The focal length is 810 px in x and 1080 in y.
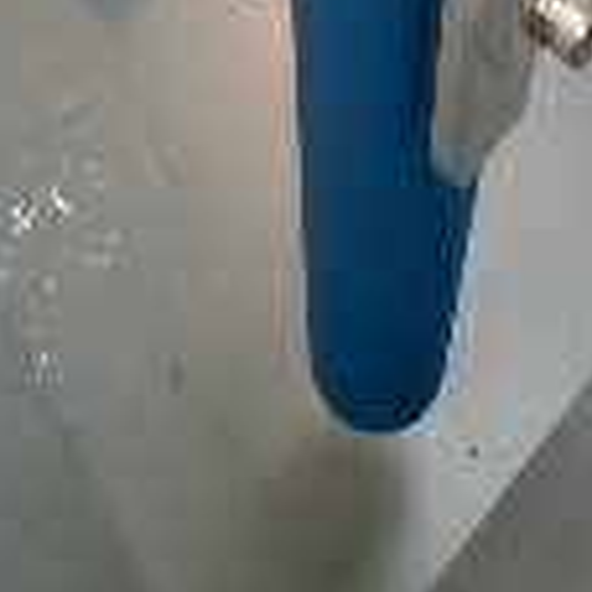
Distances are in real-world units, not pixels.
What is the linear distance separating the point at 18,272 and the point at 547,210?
0.203m

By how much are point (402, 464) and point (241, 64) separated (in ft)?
0.484

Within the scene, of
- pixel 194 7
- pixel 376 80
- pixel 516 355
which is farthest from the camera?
pixel 194 7

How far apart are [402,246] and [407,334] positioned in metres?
0.028

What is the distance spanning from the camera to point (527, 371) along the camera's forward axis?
0.289 meters

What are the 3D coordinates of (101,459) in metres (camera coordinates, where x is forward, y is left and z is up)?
(0.280, 0.065, -0.040)

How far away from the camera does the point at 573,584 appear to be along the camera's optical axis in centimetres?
21.9

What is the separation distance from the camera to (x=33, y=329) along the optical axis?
0.980ft

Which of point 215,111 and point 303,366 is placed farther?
point 215,111

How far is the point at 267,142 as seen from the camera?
1.078 ft

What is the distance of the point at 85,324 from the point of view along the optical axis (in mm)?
299

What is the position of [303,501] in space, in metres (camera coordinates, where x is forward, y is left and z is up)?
(0.274, -0.003, -0.050)

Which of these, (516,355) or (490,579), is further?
(516,355)

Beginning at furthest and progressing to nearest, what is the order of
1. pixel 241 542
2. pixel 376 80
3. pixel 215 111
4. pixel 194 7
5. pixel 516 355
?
pixel 194 7
pixel 215 111
pixel 516 355
pixel 241 542
pixel 376 80

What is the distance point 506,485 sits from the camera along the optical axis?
0.274m

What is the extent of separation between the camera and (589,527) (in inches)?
9.00

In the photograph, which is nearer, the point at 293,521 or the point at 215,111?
the point at 293,521

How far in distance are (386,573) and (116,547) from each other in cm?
8.7

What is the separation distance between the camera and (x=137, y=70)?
344mm

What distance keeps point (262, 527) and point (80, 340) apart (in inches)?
3.30

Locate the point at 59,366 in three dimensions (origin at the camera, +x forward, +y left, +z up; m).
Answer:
(0.293, 0.083, -0.018)

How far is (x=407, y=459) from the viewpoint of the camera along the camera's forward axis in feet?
0.912

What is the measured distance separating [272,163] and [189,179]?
33 millimetres
